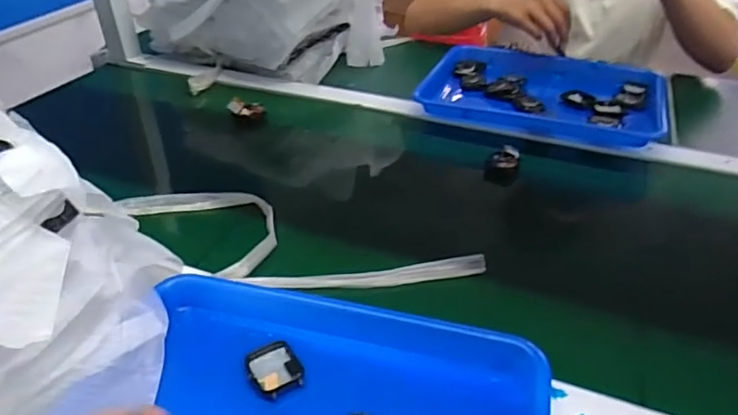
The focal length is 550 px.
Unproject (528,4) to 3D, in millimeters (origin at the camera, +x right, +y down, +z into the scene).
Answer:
(240, -305, 828)

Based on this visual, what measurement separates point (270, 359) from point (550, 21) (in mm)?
670

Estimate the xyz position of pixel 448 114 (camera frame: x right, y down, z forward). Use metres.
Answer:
(0.110, -0.129, 0.760)

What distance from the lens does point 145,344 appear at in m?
0.420

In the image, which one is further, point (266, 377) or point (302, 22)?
point (302, 22)

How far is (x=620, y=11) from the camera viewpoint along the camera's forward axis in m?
0.960

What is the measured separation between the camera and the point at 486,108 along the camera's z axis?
77.2 cm

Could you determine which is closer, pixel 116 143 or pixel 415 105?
pixel 415 105

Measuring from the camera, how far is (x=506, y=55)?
90.3 cm

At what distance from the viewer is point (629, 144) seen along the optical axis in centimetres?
70.3

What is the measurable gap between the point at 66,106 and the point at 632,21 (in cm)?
97.5

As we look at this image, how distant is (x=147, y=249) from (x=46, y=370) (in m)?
0.122

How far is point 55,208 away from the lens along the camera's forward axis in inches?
14.33

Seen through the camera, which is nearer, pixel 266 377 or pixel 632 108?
pixel 266 377

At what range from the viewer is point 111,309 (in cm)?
42.3

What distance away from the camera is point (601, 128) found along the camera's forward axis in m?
0.699

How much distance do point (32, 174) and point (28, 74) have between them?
55.32 inches

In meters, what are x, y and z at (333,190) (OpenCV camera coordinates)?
(-0.068, -0.033, 1.041)

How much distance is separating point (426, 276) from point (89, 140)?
2.232ft

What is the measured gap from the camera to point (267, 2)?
2.669 ft

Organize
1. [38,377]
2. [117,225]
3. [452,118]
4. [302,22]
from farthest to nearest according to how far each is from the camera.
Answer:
[302,22] > [452,118] > [117,225] > [38,377]

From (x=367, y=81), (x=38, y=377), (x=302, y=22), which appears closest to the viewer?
(x=38, y=377)

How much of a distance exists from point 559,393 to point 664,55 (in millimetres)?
899
